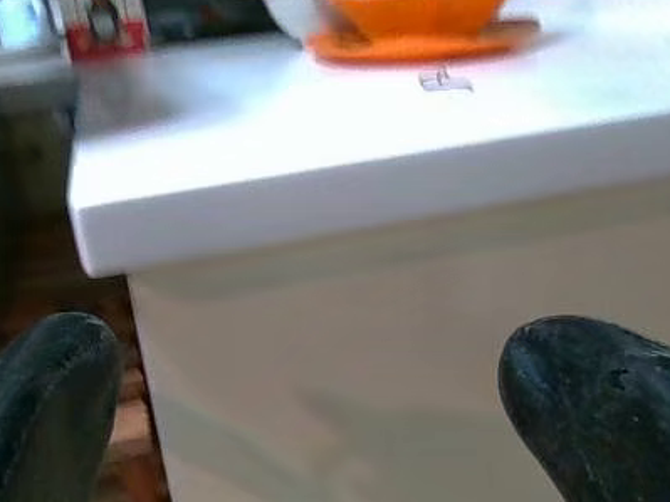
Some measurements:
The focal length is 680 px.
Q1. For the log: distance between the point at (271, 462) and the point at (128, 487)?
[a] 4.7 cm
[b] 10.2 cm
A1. b

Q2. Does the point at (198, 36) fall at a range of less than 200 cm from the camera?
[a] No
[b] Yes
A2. b

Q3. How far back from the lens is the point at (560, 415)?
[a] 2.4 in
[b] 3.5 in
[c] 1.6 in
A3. b

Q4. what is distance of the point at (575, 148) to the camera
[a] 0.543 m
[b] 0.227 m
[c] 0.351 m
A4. c

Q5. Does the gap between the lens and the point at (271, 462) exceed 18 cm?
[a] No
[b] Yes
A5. b

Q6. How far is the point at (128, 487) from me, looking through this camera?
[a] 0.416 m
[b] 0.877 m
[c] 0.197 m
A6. a

